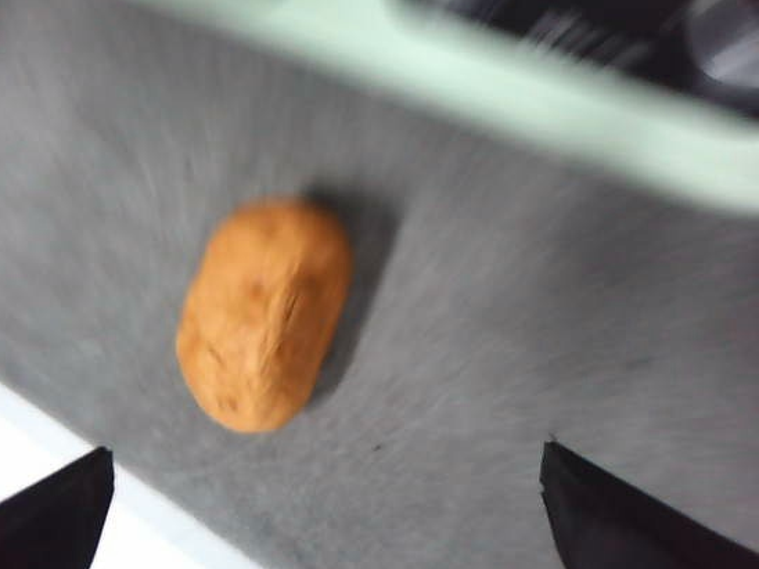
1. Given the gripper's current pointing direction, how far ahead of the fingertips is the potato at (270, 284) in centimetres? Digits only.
10.7
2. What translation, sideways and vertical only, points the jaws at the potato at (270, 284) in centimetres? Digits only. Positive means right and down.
(-2.1, -0.2)
